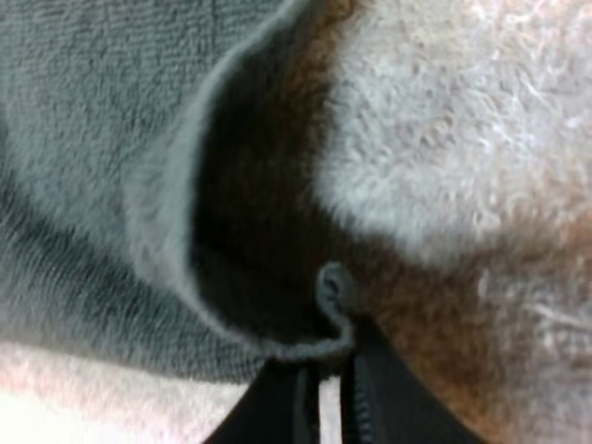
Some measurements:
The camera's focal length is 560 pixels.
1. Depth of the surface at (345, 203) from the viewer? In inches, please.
4.6 inches
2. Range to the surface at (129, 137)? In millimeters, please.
143 millimeters
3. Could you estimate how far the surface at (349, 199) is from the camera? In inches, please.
4.6 inches
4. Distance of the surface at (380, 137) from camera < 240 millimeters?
Yes
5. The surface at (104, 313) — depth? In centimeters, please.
14.7 centimeters
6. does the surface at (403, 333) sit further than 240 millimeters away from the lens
No
